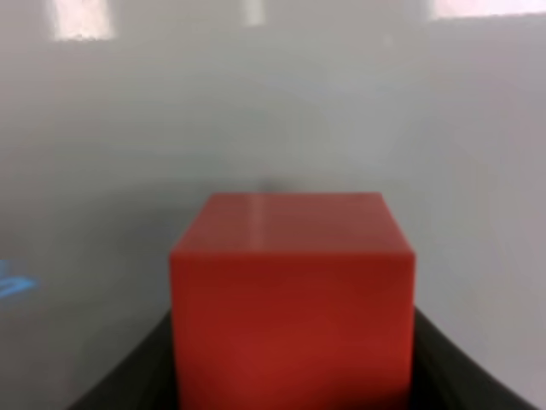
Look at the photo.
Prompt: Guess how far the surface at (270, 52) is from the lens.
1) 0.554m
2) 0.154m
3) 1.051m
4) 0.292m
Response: 2)

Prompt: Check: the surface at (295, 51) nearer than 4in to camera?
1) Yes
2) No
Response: 2)

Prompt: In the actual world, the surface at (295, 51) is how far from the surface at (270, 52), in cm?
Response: 0.8cm

